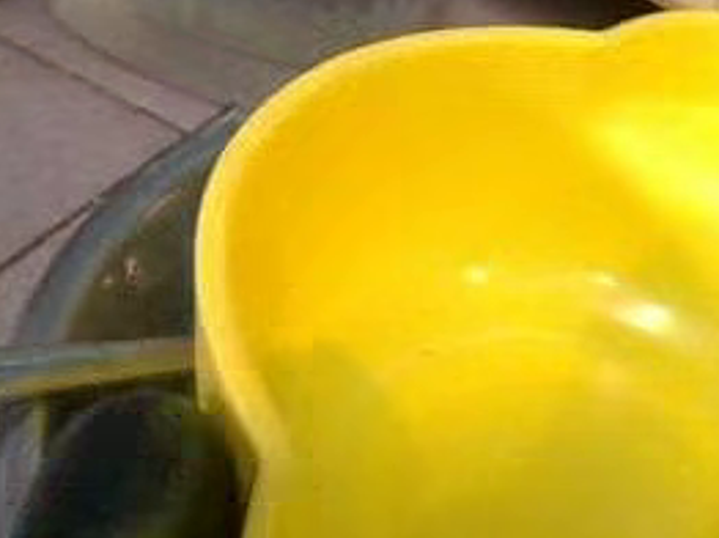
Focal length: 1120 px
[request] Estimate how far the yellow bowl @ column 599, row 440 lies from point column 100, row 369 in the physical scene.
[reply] Around 6.5 centimetres.
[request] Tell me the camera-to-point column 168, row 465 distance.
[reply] 8.3 centimetres.
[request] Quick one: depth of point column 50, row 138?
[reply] That's 22.5 centimetres.
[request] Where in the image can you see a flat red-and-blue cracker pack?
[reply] I'd need a view that shows the flat red-and-blue cracker pack, and this one doesn't.
